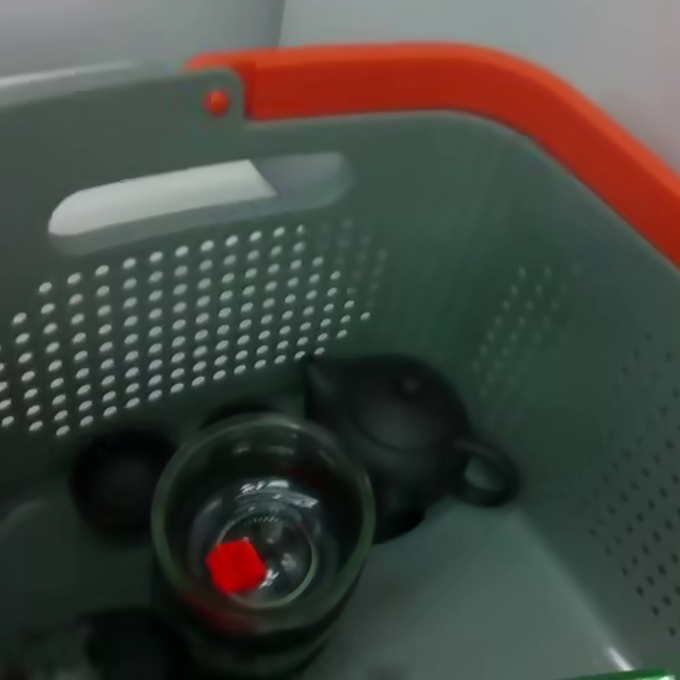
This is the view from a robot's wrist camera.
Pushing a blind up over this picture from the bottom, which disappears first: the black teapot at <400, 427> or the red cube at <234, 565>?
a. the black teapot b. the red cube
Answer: b. the red cube
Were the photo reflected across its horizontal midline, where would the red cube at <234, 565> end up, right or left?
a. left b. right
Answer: a. left
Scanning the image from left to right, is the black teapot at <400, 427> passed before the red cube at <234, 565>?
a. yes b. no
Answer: b. no
